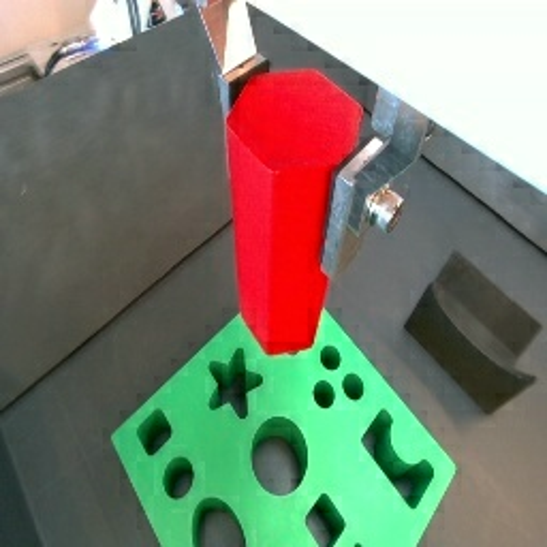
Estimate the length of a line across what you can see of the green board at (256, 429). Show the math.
Actual size ≈ 29.3 cm
Edge pixels: (118, 429), (424, 429)
Size in the image = 424 − 118 = 306 px
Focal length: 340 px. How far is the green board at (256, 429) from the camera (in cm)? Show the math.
Depth = focal length × actual size ÷ size in the image = 340 × 29.3 ÷ 306 = 32.6 cm
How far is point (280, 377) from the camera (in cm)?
34.1
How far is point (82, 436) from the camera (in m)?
0.351
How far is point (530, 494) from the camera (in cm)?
35.1
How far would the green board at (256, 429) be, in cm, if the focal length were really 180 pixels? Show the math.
Depth = focal length × actual size ÷ size in the image = 180 × 29.3 ÷ 306 = 17.2 cm
